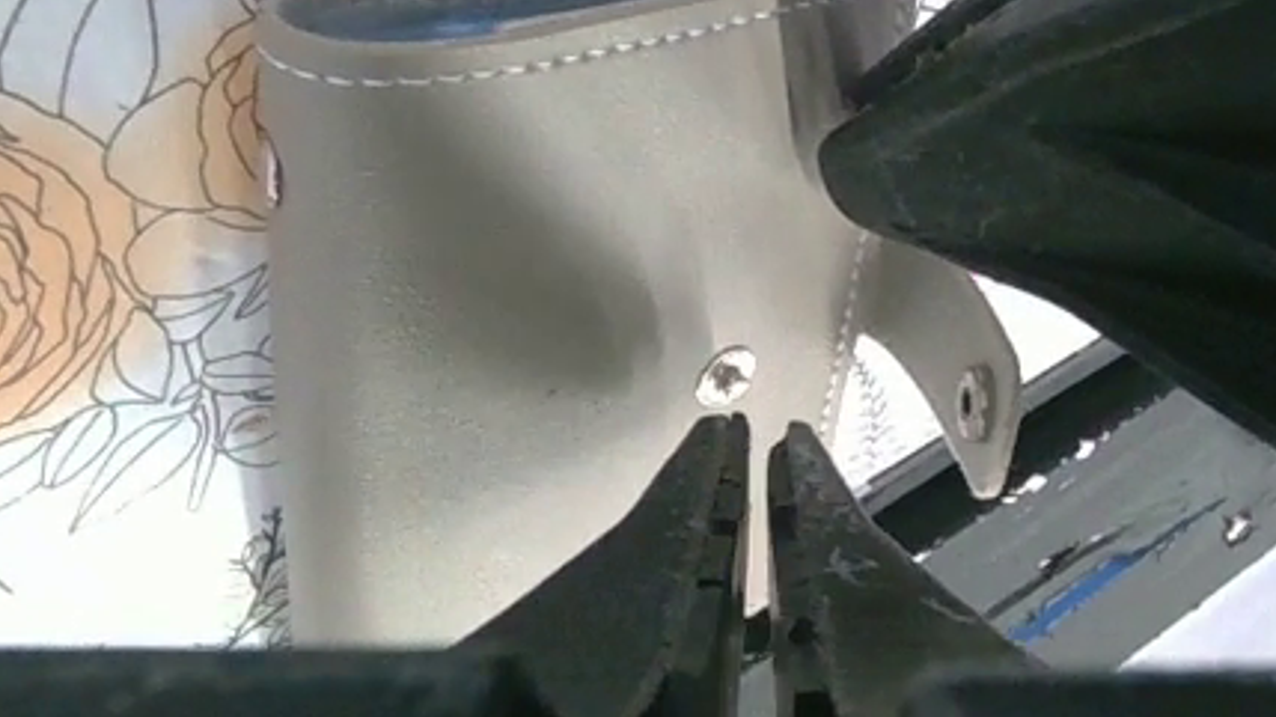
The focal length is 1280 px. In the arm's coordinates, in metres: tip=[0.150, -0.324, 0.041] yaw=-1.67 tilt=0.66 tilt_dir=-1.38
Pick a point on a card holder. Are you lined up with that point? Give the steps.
Card holder: pixel (575, 269)
Where the gripper would land, going straight down: (691, 383)
Offset right in the image ≈ -0.014 m
Offset up in the image ≈ 0.025 m
Image right, in the arm's axes = (cos(yaw), sin(yaw)) = (cos(-1.67), sin(-1.67)) = (-0.099, -0.995)
Image up, in the arm's axes = (-sin(yaw), cos(yaw)) = (0.995, -0.099)
Move = offset right × image right + offset up × image up = -0.014 × (-0.099, -0.995) + 0.025 × (0.995, -0.099) = (0.026, 0.011) m
Goal = tip + move = (0.150, -0.324) + (0.026, 0.011) = (0.176, -0.313) m
Distance to move = √(0.026² + 0.011²) = 0.028 m
Lined up (within 0.02 m)? 0.028 ≥ 0.02, so no
